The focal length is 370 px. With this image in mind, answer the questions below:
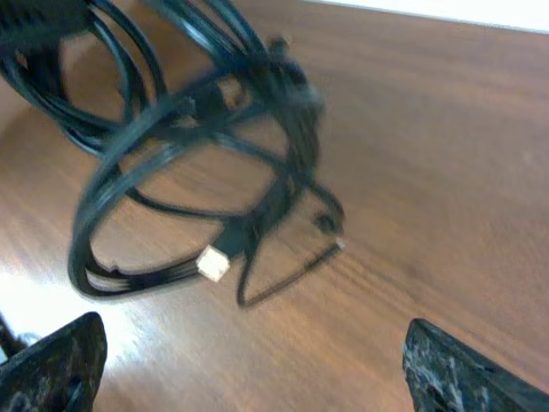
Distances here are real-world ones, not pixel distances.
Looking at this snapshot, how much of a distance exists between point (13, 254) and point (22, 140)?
292 millimetres

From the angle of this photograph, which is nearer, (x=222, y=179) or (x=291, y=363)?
(x=291, y=363)

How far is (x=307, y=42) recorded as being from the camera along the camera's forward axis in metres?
0.625

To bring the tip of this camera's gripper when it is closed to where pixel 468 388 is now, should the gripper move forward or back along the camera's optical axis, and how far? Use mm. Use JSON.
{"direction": "back", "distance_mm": 26}

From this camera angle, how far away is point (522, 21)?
1.646ft

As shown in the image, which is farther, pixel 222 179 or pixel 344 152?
pixel 222 179

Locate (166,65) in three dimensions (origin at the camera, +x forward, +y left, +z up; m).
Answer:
(0.727, 0.216, 0.279)

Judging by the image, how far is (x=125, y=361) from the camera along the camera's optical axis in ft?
1.443

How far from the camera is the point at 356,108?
52.4cm

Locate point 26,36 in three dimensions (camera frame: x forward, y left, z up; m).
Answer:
(0.140, 0.097, 0.067)

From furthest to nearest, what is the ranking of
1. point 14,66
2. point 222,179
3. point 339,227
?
point 222,179
point 339,227
point 14,66

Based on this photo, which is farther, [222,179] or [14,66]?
[222,179]

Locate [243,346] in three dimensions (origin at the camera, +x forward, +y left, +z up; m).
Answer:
(0.407, 0.035, -0.154)

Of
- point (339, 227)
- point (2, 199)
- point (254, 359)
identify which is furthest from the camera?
point (2, 199)

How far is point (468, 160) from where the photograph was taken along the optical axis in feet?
1.428

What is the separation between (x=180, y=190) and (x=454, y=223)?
36.5 cm

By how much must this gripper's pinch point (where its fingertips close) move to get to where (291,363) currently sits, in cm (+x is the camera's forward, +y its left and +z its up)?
(28.9, -2.1, -12.8)

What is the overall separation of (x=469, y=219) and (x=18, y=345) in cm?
59.9

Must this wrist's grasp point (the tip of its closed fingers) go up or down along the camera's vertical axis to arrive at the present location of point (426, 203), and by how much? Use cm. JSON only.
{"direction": "up", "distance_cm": 3.8}

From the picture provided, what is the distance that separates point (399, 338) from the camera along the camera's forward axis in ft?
1.200

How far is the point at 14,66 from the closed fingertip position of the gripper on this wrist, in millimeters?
156

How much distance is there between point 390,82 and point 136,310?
1.515 feet

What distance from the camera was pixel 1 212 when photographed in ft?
2.155

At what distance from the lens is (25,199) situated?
653 millimetres

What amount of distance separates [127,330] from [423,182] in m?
0.403

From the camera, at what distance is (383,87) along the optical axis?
1.734 feet

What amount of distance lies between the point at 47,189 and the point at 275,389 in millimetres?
538
